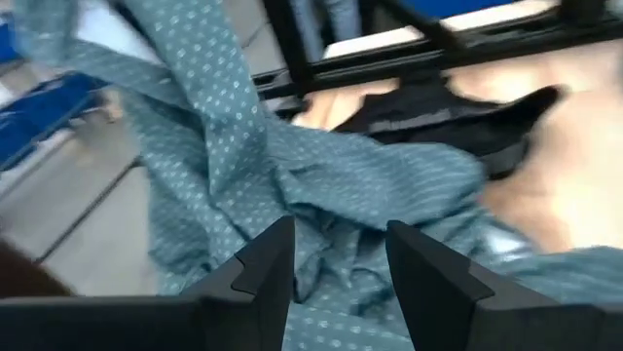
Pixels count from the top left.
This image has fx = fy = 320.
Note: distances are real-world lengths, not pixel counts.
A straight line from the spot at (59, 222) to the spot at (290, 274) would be 248.6 cm long.
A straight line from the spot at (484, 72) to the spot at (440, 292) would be 40.0 cm long.
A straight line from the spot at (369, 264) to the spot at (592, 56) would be 35.6 cm long.
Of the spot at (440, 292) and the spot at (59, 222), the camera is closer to the spot at (440, 292).
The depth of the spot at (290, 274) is 9.2 cm.
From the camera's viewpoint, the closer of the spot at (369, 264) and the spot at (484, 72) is the spot at (369, 264).
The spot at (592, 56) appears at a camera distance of 34.6 cm.
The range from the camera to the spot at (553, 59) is 36.4 cm.
